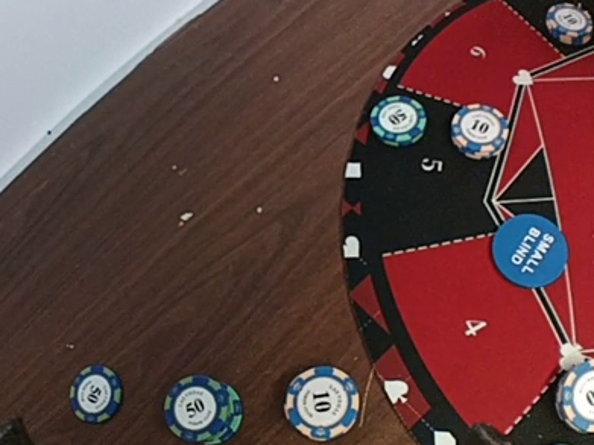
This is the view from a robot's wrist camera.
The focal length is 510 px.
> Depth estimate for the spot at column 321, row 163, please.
Approx. 36.3 centimeters.
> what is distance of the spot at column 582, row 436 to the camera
Approx. 24.1 centimeters.
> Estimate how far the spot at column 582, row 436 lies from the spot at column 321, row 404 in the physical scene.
Approx. 15.1 centimeters.
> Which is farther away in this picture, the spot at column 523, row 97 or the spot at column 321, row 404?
The spot at column 523, row 97.
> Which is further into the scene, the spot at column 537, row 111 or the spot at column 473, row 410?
The spot at column 537, row 111.
